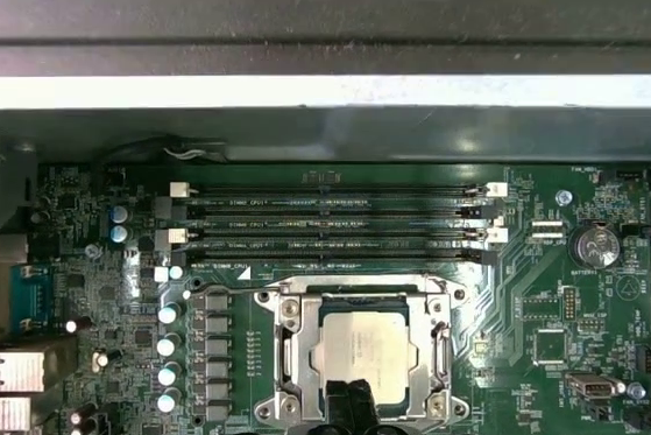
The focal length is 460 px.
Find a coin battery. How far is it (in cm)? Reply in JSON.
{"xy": [595, 246], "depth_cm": 21.8}
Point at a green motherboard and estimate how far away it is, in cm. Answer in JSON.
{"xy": [525, 293], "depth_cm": 22.3}
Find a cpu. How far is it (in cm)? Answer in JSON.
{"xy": [362, 351], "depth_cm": 21.3}
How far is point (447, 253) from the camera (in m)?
0.220
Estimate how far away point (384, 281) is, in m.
0.220
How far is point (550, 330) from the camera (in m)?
0.223
